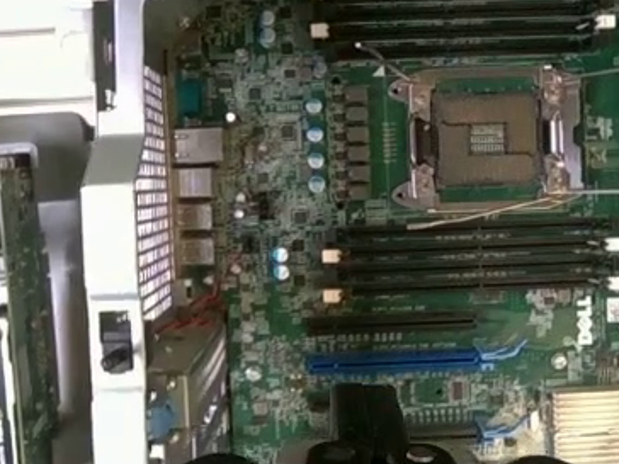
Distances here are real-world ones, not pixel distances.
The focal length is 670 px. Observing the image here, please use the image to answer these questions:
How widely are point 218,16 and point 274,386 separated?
20.0 centimetres

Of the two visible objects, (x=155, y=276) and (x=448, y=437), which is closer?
(x=155, y=276)

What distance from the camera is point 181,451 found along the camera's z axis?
257mm

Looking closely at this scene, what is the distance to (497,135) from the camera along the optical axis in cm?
35.2

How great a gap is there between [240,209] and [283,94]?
0.215ft

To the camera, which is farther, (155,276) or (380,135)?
(380,135)

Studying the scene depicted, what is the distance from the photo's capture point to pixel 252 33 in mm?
351

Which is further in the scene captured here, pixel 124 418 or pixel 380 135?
pixel 380 135

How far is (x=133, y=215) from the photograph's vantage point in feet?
0.680

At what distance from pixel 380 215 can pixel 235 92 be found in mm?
101

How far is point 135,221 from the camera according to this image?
208 mm

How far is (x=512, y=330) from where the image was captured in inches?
14.20

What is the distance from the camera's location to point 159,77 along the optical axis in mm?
312

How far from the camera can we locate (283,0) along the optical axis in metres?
0.350

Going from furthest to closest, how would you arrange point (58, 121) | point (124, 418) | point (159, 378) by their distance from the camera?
point (58, 121) → point (159, 378) → point (124, 418)

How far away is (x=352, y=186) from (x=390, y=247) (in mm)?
38

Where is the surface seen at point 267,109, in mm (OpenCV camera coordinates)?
(-22, -65, 354)

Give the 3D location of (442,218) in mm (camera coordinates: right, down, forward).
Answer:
(71, -8, 355)

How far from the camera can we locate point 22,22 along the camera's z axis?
0.373 metres

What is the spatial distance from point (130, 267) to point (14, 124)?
20.9 cm

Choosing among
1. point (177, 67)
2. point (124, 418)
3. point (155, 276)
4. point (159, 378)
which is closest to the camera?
point (124, 418)

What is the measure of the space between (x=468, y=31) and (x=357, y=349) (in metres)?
0.179

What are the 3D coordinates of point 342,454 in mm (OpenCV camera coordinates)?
(5, 36, 110)
